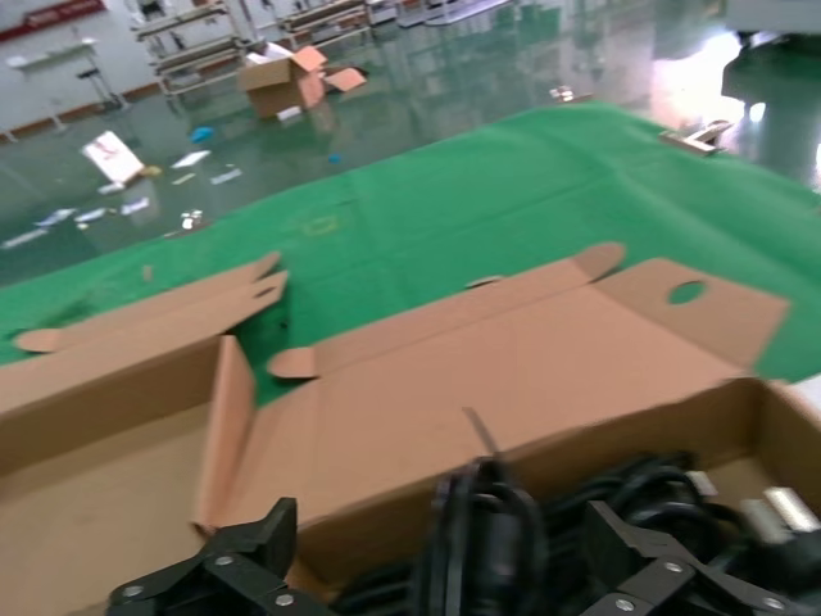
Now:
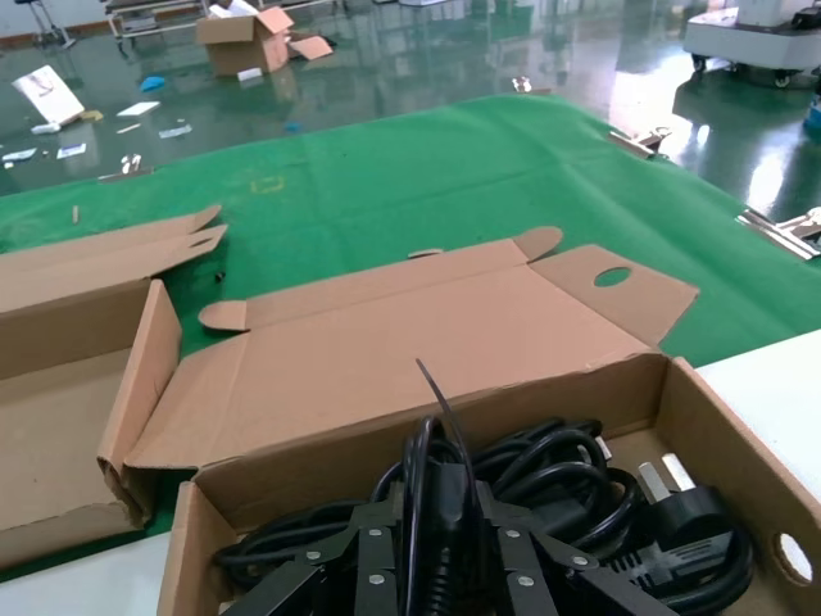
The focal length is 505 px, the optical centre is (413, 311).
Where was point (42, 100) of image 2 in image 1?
[107, 163]
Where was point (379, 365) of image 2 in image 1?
[453, 407]
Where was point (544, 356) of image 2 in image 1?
[625, 387]
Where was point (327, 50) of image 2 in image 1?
[360, 80]
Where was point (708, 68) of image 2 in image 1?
[755, 43]
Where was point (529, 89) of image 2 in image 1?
[570, 98]
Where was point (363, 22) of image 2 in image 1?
[392, 48]
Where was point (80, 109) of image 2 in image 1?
[139, 166]
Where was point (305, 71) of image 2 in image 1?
[341, 103]
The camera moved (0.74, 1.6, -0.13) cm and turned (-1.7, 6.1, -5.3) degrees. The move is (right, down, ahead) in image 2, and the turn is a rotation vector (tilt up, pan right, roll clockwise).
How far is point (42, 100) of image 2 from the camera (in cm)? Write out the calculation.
Same point in image 1: (107, 163)
Lens distortion: small
Without the rotation = (107, 163) rotated by (1.7, -6.1, 5.3) degrees = (42, 102)
Disparity in y = 102 - 100 = 2 px, too small to triangulate
Depth by eye ~ 318.5 cm
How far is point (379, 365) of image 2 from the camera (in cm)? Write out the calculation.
Same point in image 1: (453, 407)
Lens distortion: small
Without the rotation = (453, 407) rotated by (1.7, -6.1, 5.3) degrees = (391, 392)
Disparity in y = 392 - 365 = 27 px
Pixels from centre = 392 - 311 = 81 px
Depth = (focal length * move down - pixels from centre * move ahead) / disparity = (505 * 1.6 - 81 * (-0.13)) / 27 = (808 - (-10.53)) / 27 = 818.53 / 27 = 30.3 cm
